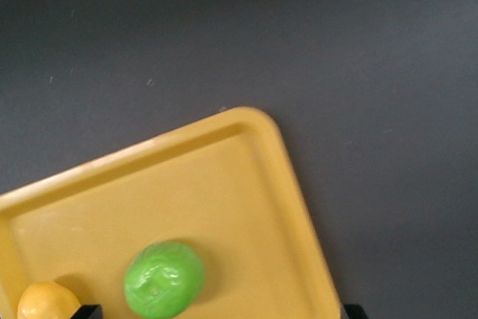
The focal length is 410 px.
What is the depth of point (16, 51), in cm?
42.5
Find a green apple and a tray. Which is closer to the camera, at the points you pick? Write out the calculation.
Green apple: at (165, 278), depth ~ 37.3 cm
Tray: at (211, 185), depth ~ 42.9 cm
Depths: 37.3 < 42.9
Closer: green apple
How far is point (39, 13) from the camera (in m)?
0.421
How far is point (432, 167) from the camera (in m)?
0.423
